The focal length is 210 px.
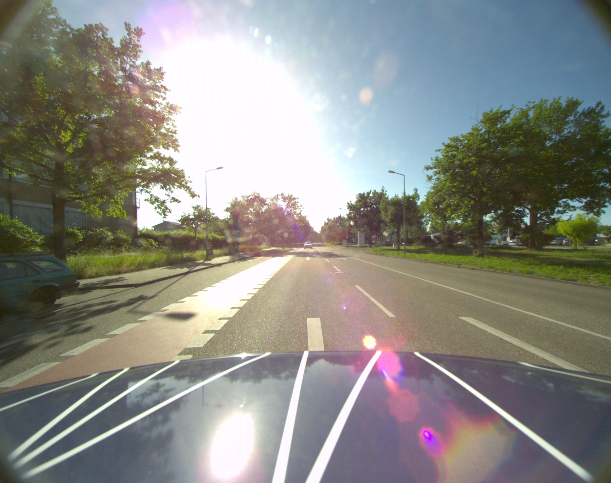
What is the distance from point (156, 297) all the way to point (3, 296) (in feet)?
9.99

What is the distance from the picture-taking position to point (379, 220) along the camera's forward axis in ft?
126

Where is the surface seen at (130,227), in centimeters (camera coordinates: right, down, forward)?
(-2008, -181, 2448)

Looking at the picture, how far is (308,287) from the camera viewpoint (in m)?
7.79

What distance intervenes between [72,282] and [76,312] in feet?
3.19

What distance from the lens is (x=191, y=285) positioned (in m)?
9.15

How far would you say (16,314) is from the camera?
216 inches

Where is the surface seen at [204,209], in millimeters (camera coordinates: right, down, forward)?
(-11218, -3789, 23552)

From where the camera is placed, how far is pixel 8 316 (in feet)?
17.6

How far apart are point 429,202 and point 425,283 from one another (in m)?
9.93

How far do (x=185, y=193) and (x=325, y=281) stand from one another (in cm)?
1250

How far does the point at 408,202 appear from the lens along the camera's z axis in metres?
26.0

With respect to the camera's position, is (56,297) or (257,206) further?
(257,206)

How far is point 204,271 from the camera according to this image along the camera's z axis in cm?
1354

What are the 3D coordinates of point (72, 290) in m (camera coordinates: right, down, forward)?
(-6.73, 1.34, 6.17)

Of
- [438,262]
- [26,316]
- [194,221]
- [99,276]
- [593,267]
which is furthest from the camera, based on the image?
[194,221]

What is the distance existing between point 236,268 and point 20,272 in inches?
354

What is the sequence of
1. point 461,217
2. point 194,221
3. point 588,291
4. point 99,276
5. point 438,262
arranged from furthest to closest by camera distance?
1. point 194,221
2. point 461,217
3. point 438,262
4. point 99,276
5. point 588,291

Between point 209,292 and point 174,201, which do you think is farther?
point 174,201

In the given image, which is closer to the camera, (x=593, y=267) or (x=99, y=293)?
(x=99, y=293)

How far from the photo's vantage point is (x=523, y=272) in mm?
9957

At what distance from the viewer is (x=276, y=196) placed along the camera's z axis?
1573 inches

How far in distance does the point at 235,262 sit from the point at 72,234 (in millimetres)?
10985
